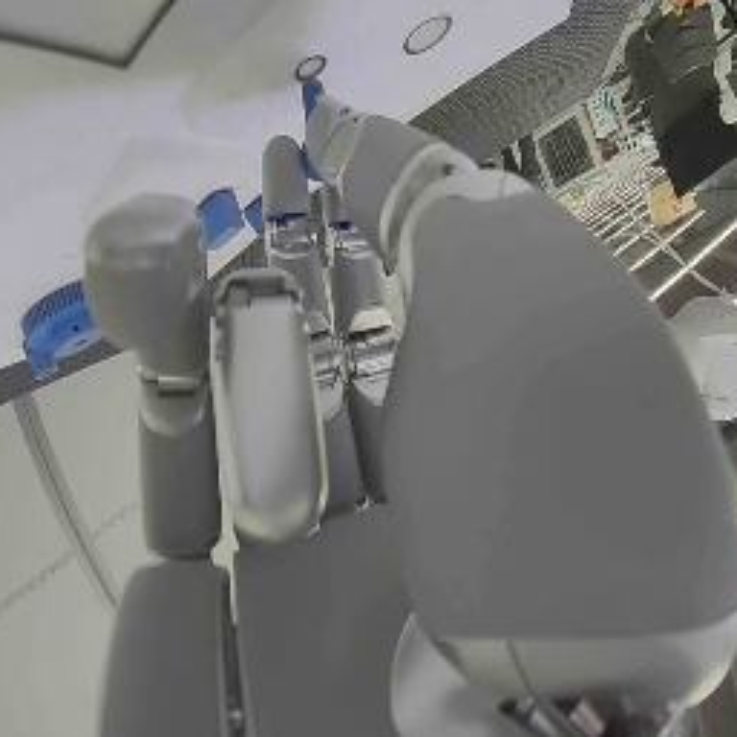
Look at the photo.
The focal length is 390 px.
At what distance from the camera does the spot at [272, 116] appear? about 13.7 centimeters
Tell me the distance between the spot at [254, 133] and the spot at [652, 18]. about 187.4 centimeters
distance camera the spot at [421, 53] about 14.2 centimeters
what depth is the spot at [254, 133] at about 14.3 centimeters
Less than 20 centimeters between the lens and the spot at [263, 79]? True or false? true
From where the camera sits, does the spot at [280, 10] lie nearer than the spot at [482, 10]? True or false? true
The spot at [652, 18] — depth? about 104.2 centimeters
